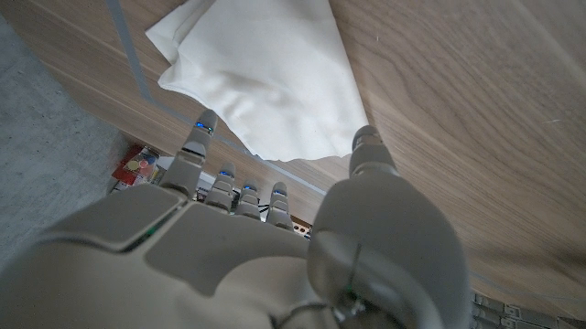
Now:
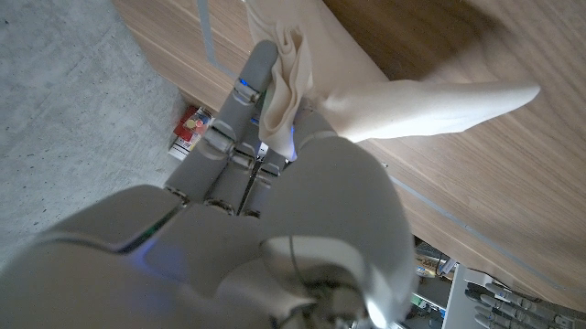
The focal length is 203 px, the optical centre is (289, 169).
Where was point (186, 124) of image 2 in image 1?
[127, 166]
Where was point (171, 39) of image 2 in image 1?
[97, 76]
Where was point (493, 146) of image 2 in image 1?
[430, 170]
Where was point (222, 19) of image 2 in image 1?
[151, 55]
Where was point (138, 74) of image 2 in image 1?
[60, 114]
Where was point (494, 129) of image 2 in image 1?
[428, 154]
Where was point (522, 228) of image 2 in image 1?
[467, 241]
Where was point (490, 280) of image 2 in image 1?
hidden
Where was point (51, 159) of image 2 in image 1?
out of view
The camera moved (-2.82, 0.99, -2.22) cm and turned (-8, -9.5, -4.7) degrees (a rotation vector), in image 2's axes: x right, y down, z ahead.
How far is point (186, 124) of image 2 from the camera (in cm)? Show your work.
In image 1: (127, 166)
Lens distortion: small
Without the rotation = (127, 166) rotated by (8, 9.5, 4.7) degrees = (176, 128)
Disparity in x = 176 − 186 = -10 px
Pixels from centre = 176 − 289 = -113 px
Depth = (focal length × move right − pixels from centre × move ahead) / disparity = (203 × (-2.82) − (-113) × (-2.22)) / (-10) = (-572.46 − 250.86) / (-10) = -823.32 / (-10) = 82.3 cm
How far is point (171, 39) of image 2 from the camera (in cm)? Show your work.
In image 1: (97, 76)
Lens distortion: small, but non-square pixels can throw off triangulation
Depth ≈ 41.6 cm
